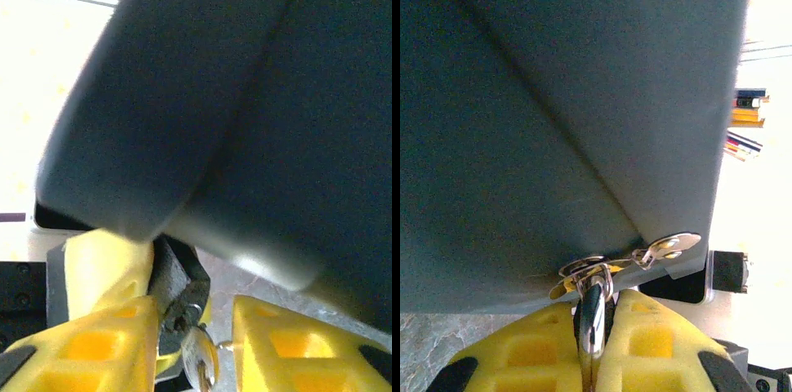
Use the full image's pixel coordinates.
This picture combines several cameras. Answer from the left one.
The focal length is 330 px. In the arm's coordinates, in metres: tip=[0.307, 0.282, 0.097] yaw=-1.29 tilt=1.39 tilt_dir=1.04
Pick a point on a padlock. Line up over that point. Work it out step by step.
Padlock: at (200, 357)
Where the gripper would land: (195, 310)
Gap right in the image ≈ 0.000 m
Gap up in the image ≈ -0.011 m
Image right, in the arm's axes = (cos(yaw), sin(yaw)) = (cos(-1.29), sin(-1.29)) = (0.277, -0.961)
Image up, in the arm's axes = (-sin(yaw), cos(yaw)) = (0.961, 0.277)
Move = gap right * image right + gap up * image up = 0.000 * (0.277, -0.961) + (-0.011) * (0.961, 0.277) = (-0.011, -0.003) m
Target = tip + move = (0.307, 0.282) + (-0.011, -0.003) = (0.296, 0.279) m
Length of the move = sqrt((-0.011)^2 + (-0.003)^2) = 0.011 m
Lined up to begin with (within 0.02 m)? 0.011 < 0.02, so yes
